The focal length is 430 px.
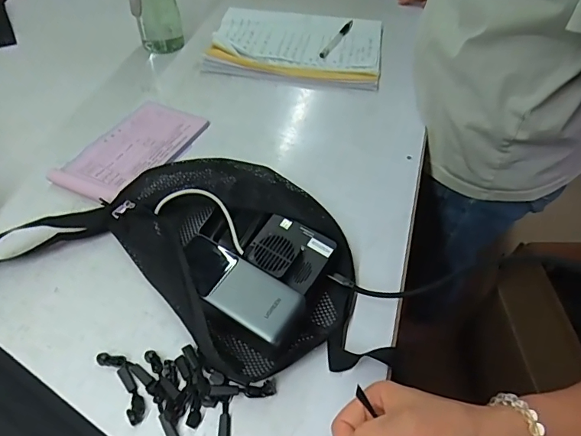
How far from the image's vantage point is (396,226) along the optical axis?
509 millimetres

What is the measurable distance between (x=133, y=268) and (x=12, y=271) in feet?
0.412

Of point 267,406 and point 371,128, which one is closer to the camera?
point 267,406

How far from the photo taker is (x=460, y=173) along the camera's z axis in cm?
60.9

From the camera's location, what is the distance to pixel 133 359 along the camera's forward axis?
0.393 metres

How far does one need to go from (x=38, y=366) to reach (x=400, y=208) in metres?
0.412

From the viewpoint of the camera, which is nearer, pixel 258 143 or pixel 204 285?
pixel 204 285

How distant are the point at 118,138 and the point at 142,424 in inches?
14.58

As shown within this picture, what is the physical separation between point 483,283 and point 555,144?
20.29 inches

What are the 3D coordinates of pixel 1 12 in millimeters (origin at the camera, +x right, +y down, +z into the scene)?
(-521, -370, 779)

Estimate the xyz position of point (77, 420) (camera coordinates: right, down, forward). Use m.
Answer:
(-0.176, 0.167, 0.358)

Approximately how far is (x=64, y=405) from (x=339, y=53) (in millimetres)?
630

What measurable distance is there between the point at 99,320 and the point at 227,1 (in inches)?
35.91

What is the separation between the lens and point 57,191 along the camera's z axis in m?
0.519

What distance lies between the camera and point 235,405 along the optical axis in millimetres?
368

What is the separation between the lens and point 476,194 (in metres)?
0.621

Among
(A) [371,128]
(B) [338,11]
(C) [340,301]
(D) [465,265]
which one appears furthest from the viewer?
(B) [338,11]

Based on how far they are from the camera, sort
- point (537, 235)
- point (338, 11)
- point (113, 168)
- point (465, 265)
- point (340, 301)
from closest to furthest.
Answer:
point (340, 301) → point (113, 168) → point (465, 265) → point (338, 11) → point (537, 235)

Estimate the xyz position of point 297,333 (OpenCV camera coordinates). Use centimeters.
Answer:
(0.7, 10.9, 41.1)

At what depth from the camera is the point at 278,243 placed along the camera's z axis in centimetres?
42.1

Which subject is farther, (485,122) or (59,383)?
(485,122)

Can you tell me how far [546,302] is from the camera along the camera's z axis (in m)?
0.956

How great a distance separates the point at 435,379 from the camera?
3.681ft
